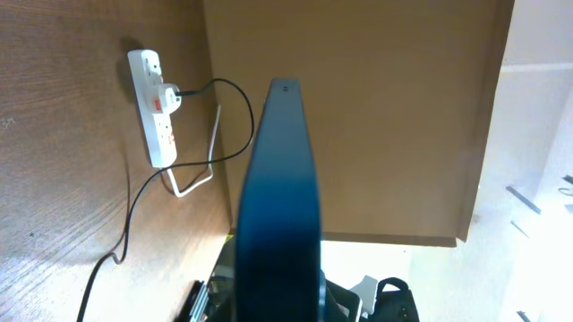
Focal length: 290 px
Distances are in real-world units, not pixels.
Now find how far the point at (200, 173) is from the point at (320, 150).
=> It comes to 0.359 m.
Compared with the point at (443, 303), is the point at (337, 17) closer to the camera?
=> yep
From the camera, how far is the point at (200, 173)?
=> Around 0.767 m.
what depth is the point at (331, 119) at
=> I'd estimate 0.859 m.
